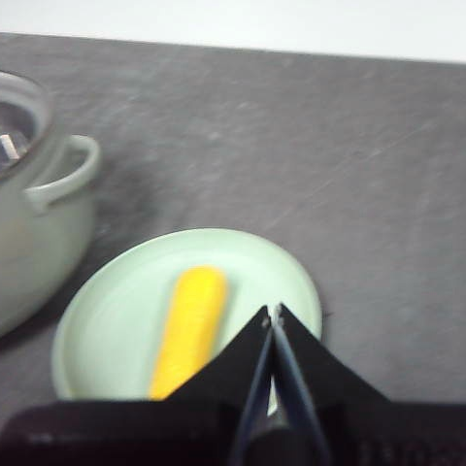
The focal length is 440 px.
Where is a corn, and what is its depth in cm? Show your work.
Pixel: (190, 325)
Edge pixels: (164, 327), (214, 341)
Size in pixels = √((214 - 164)² + (341 - 327)²) = 52 px
True size ≈ 3.9 cm
Depth = focal length · true size / size in pixels = 440 · 3.9 / 52 = 33.0 cm
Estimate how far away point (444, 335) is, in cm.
35.9
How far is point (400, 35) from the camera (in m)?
0.717
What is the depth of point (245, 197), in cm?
49.0
